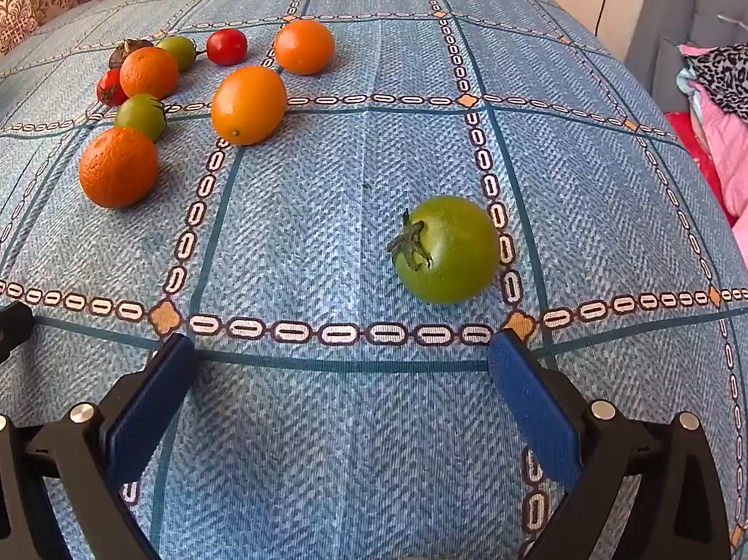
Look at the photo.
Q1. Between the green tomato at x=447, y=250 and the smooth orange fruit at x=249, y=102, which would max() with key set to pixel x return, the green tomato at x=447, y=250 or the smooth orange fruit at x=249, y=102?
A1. The green tomato

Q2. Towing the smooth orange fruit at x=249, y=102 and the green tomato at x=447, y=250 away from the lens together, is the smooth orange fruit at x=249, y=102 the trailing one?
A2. No

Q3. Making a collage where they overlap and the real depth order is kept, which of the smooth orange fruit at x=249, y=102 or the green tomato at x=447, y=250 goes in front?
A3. The green tomato

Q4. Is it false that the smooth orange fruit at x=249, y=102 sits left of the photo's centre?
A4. No

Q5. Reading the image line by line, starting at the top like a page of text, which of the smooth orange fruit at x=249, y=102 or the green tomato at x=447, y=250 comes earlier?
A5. The smooth orange fruit

